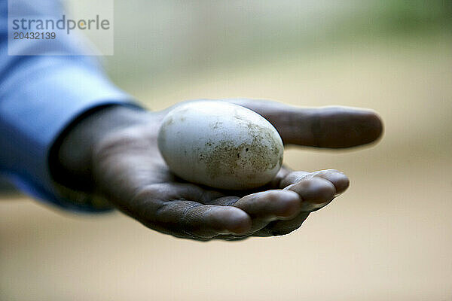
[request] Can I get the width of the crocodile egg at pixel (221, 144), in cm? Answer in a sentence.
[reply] Edge to edge, the crocodile egg at pixel (221, 144) spans 5.0 centimetres.
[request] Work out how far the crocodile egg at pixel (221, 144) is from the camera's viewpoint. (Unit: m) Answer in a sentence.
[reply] In this image, the depth of the crocodile egg at pixel (221, 144) is roughly 0.449 metres.
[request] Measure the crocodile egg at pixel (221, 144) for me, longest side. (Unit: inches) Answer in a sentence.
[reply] Based on the photo, the length of the crocodile egg at pixel (221, 144) is estimated at 2.9 inches.
